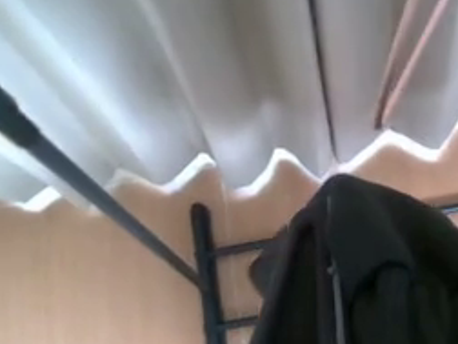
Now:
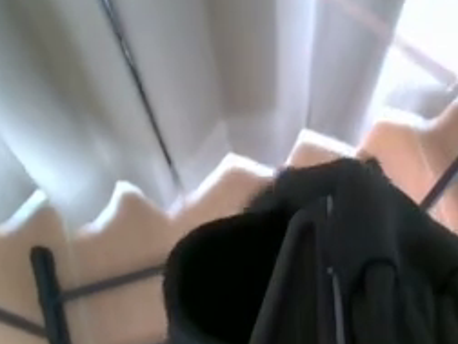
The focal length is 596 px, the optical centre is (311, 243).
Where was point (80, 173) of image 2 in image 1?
[247, 141]
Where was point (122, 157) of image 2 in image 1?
[287, 128]
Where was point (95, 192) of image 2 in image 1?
[256, 158]
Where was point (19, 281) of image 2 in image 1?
[179, 234]
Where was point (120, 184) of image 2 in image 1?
[278, 152]
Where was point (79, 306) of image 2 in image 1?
[229, 263]
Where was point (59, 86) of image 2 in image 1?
[241, 43]
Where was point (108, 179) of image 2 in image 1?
[268, 147]
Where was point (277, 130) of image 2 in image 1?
[439, 110]
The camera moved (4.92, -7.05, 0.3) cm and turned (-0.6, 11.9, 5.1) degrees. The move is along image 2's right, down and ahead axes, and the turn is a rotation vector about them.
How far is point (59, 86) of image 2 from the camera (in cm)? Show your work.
Same point in image 1: (241, 43)
Lens distortion: small
Corrected for the turn = (241, 43) rotated by (0.6, -11.9, -5.1) degrees = (91, 39)
Disparity in y = 39 - 86 = -47 px
Pixels from centre = 39 - 243 = -204 px
Depth = (focal length × move down - pixels from centre × move ahead) / disparity = (596 × (-7.05) - (-204) × 0.3) / (-47) = (-4201.8 - (-61.2)) / (-47) = -4140.6 / (-47) = 88.1 cm
